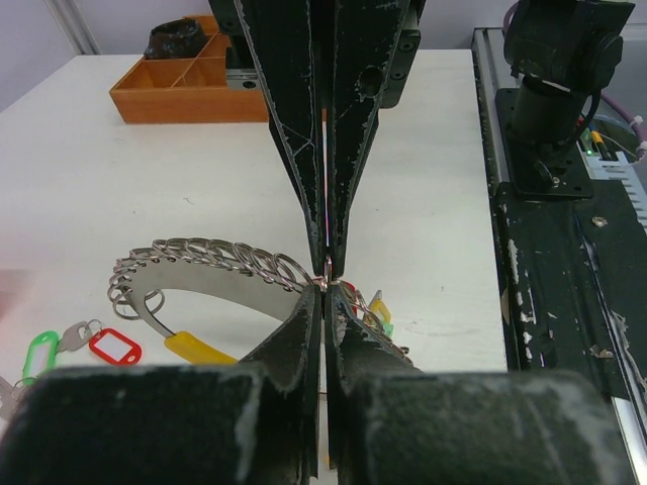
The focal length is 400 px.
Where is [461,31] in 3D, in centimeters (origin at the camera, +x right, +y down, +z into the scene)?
(21.6, -34.5, 64.1)

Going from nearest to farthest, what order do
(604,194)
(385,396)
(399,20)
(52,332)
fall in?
(385,396), (399,20), (52,332), (604,194)

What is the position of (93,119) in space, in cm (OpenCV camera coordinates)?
(-33.4, -17.3, 55.3)

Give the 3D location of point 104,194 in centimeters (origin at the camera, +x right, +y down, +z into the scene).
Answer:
(-25.2, -5.3, 43.8)

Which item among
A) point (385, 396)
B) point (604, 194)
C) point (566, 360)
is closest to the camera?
point (385, 396)

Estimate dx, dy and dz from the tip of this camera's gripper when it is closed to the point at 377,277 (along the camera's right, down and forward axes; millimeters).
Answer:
(42, 10, 181)

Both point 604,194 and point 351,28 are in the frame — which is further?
point 604,194

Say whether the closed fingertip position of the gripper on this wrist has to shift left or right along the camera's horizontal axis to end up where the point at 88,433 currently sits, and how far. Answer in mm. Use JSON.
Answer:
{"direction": "left", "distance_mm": 16}

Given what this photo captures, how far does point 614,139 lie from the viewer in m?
0.420

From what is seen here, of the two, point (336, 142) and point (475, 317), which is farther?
point (475, 317)

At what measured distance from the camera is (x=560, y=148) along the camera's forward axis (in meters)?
0.395

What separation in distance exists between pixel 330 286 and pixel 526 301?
22.3cm

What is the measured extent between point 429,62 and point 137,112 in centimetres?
41.8

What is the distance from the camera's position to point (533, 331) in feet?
0.931

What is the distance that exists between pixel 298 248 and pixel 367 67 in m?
0.253

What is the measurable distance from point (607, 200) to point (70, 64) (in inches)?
33.07

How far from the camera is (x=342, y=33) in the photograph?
0.108 meters

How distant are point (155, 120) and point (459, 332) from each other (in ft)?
1.528

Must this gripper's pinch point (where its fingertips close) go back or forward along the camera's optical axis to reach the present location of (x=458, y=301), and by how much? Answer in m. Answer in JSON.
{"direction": "forward", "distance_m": 0.159}

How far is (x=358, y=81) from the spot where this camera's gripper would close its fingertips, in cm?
7.5

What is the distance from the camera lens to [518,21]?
0.340 meters

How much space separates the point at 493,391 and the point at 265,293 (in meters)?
0.126

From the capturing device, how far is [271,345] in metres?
0.089

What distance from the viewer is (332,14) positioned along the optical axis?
0.107m

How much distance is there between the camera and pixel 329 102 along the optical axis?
0.125 meters

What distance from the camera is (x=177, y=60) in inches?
21.50

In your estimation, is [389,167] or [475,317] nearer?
[475,317]
